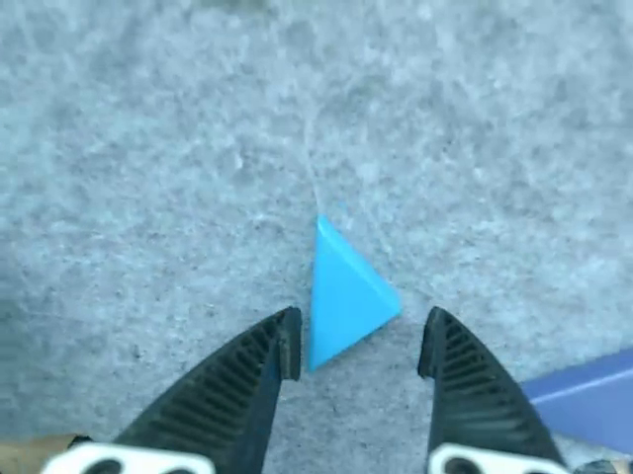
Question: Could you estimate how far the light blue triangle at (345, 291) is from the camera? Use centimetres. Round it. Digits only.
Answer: 12

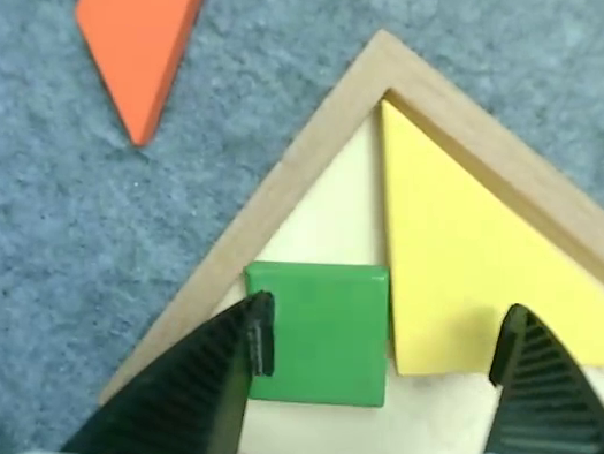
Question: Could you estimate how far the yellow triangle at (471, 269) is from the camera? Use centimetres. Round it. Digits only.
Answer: 13

